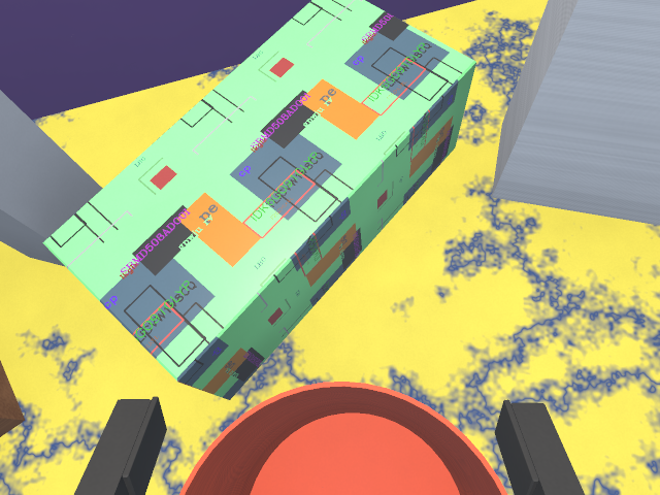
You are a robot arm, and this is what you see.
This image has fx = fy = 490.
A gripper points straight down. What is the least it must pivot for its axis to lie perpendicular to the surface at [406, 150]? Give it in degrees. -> 90
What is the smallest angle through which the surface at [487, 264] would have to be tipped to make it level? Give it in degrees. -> 0
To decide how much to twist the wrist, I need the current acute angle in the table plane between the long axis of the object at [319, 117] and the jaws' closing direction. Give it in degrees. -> 49
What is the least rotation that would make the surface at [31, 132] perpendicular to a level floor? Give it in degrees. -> 0
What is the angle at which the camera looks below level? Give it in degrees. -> 67
